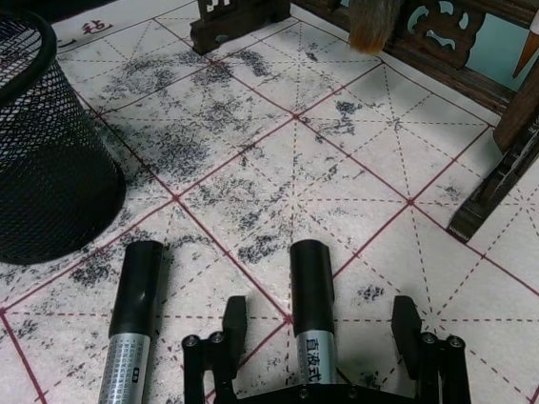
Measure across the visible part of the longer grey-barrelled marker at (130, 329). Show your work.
Physical span ≈ 1.8 cm
Edges: (110, 327), (152, 333)
Span in pixels = sqrt((152 - 110)^2 + (333 - 327)^2) = 42 px
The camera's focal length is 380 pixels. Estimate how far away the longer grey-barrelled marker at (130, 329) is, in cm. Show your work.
Distance = focal length * physical span / span in pixels = 380 * 1.8 / 42 = 16.3 cm
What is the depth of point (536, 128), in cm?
17.0
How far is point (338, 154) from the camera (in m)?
0.245
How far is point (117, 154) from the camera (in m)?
0.243
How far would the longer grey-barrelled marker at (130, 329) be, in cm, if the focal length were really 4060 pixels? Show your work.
Distance = focal length * physical span / span in pixels = 4060 * 1.8 / 42 = 174.0 cm
